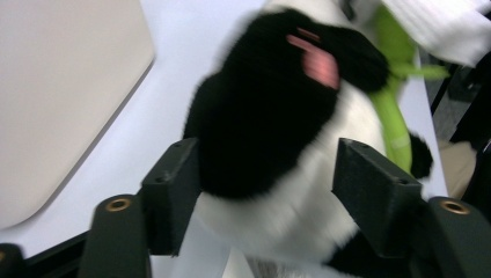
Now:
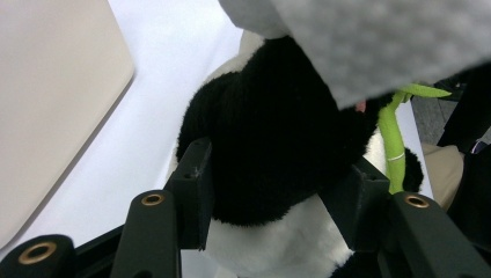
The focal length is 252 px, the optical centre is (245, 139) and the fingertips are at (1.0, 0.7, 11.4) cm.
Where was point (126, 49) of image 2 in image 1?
[149, 33]
